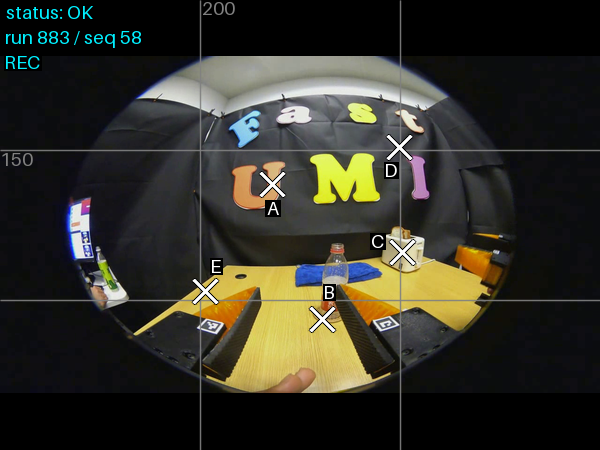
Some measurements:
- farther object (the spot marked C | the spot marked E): spot marked C
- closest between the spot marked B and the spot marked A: spot marked B
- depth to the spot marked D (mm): 628
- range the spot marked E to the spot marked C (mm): 763
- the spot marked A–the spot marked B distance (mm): 652
